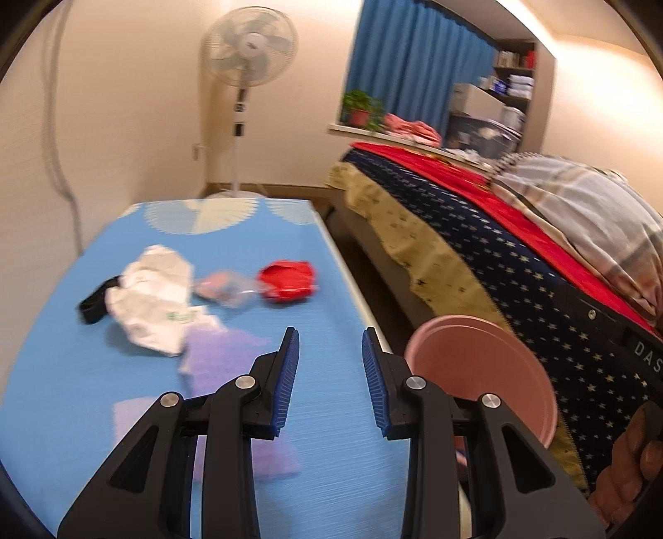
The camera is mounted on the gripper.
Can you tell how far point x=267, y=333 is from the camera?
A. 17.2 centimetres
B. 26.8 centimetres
B
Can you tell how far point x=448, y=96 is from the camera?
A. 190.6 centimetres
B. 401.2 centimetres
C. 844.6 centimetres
A
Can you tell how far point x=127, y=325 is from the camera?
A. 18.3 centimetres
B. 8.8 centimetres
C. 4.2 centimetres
A
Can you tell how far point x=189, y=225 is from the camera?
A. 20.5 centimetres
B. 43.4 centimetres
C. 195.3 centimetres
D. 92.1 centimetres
B
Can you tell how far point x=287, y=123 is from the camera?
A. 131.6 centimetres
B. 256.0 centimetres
A
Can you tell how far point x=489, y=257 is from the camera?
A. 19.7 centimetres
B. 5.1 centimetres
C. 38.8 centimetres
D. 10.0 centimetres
C
